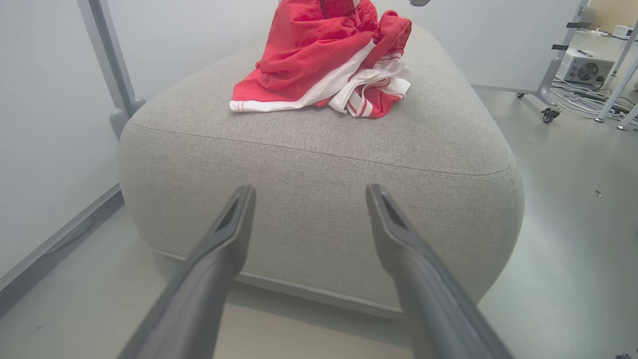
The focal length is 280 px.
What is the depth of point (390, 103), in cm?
34.5
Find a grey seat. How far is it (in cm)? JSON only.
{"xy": [432, 151], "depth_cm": 30.9}
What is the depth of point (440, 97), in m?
0.391
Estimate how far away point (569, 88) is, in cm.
153.4
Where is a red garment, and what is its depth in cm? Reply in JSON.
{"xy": [328, 40], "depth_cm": 33.3}
